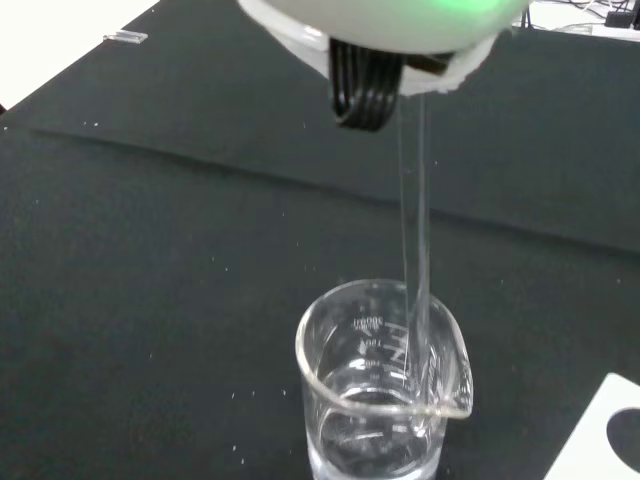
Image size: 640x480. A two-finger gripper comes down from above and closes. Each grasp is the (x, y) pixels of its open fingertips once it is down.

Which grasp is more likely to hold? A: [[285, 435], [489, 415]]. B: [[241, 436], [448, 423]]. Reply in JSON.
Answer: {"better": "A", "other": "finger_hits_object"}

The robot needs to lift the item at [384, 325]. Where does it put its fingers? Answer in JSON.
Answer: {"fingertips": [[277, 373], [488, 390]]}

